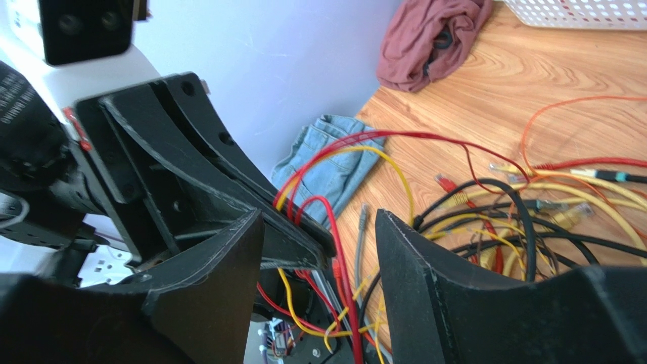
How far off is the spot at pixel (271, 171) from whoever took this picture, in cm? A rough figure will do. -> 73 cm.
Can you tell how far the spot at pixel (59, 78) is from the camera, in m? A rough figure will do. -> 0.14 m.
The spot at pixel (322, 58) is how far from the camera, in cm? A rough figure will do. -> 63 cm.
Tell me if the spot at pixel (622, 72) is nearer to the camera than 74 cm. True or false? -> True.
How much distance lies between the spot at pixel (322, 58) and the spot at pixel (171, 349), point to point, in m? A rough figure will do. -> 0.63 m.
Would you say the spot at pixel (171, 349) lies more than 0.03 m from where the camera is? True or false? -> True.
